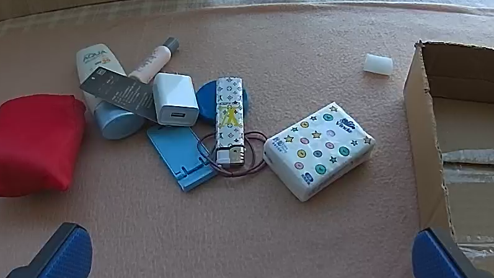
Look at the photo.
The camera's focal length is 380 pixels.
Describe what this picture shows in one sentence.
Various small items, including tubes, a blue stand, a charger, a patterned pack and a red pouch, lie on a pinkish surface beside an open box, with two blue gripper fingers at the bottom.
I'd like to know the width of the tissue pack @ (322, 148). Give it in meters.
About 0.078 meters across.
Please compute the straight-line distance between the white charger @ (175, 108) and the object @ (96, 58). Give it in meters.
roughly 0.131 meters
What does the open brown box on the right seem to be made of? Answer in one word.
Cardboard
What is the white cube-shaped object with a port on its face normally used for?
It is used to charge devices from a wall socket.
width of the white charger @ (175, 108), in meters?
0.037 meters
